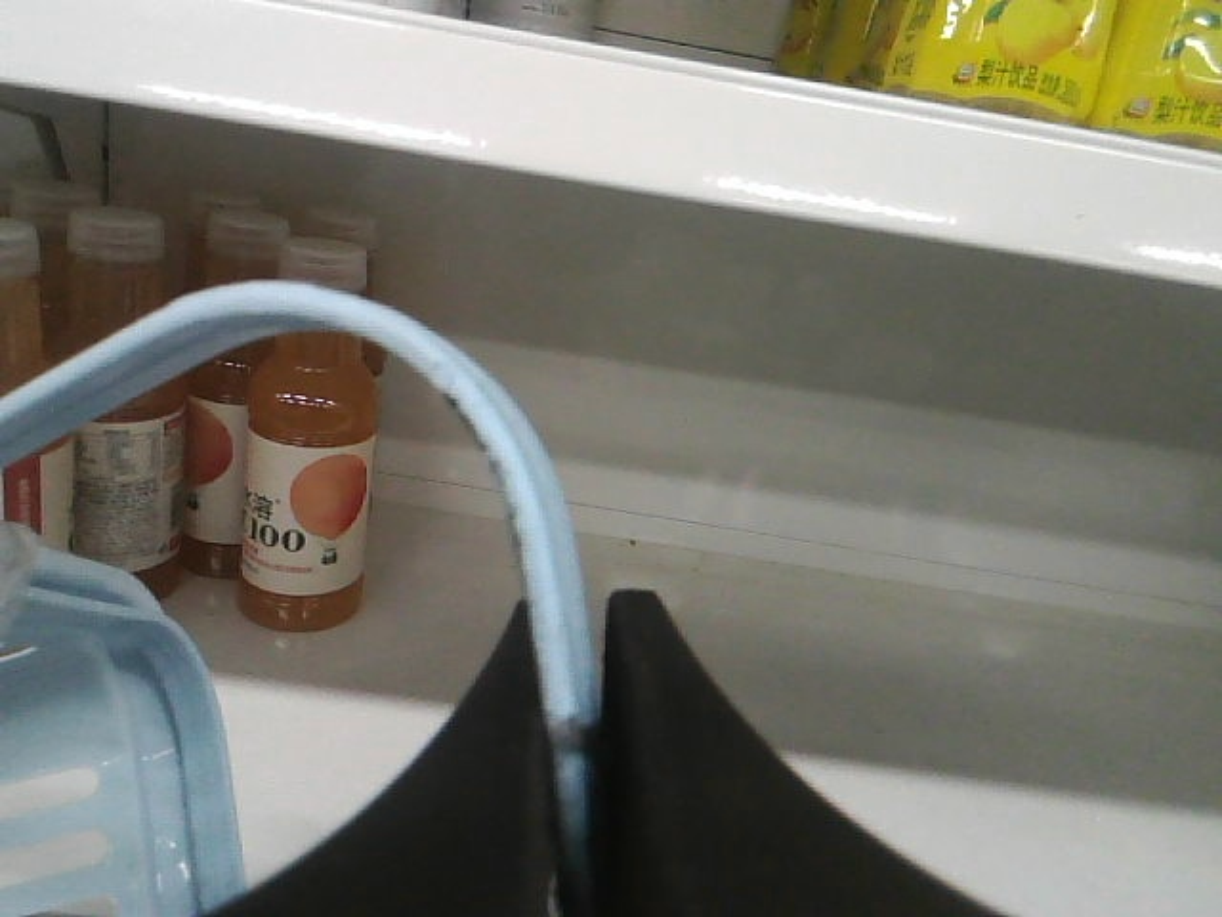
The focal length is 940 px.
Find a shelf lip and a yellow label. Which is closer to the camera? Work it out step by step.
Shelf lip: at (329, 67), depth ≈ 22.2 cm
Yellow label: at (1012, 56), depth ≈ 31.7 cm
Comparison: 22.2 < 31.7
Closer: shelf lip
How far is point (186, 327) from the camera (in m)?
0.119
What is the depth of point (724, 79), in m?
0.227
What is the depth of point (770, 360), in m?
0.621
